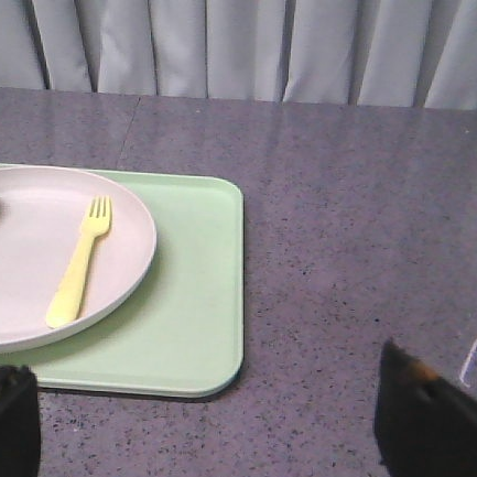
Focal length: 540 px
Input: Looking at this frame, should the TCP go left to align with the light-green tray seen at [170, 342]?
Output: yes
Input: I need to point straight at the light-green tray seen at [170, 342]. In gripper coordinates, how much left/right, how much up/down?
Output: You'd move 2 cm left and 12 cm down.
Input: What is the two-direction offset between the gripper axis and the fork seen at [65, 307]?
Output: The gripper should go 10 cm left and 11 cm down.
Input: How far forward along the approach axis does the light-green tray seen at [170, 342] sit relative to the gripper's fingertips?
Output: 24 cm in the pointing direction.
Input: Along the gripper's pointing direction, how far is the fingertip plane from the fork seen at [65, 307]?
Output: 26 cm in the pointing direction.
